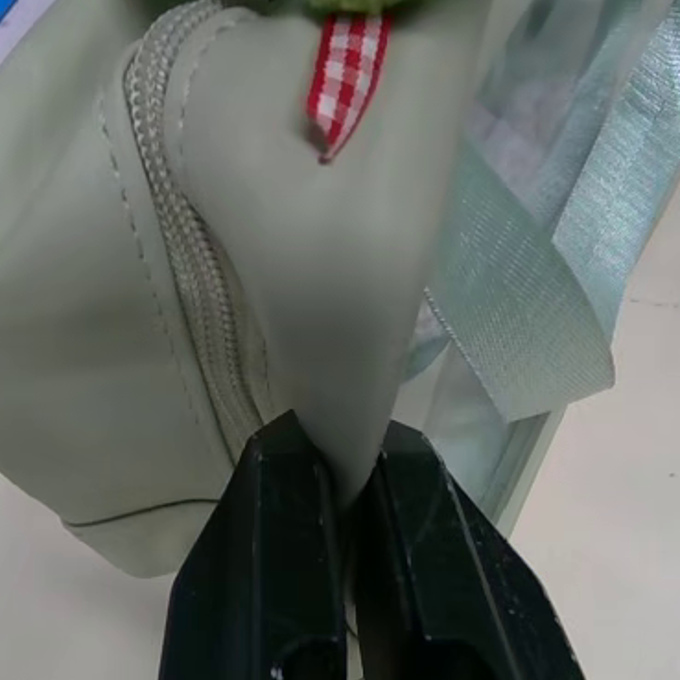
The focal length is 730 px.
(1) Distance from camera: which is greater, the zipper or the red checked tag?
Solution: The zipper
(2) The red checked tag, length end to end?
Solution: 0.015 m
